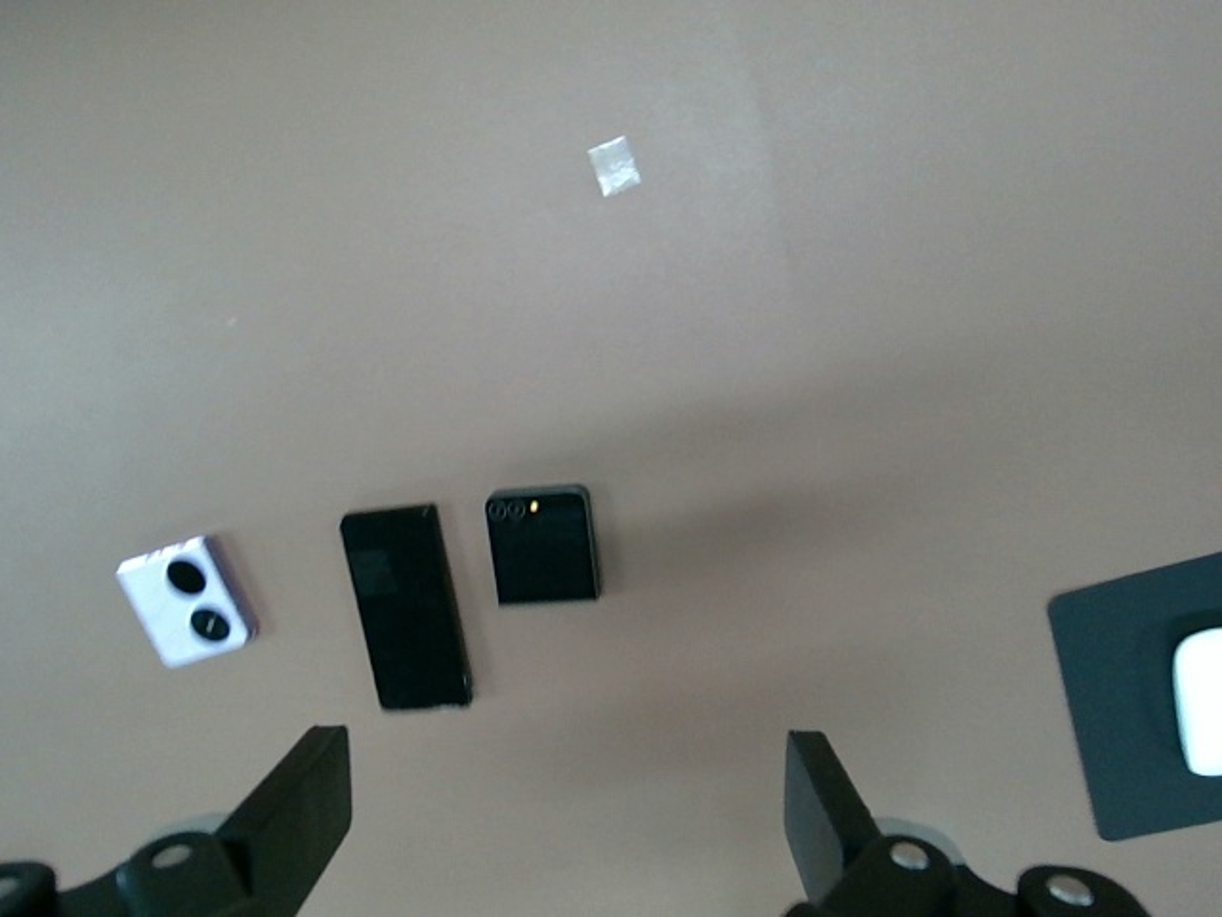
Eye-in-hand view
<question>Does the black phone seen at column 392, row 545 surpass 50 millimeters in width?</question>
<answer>Yes</answer>
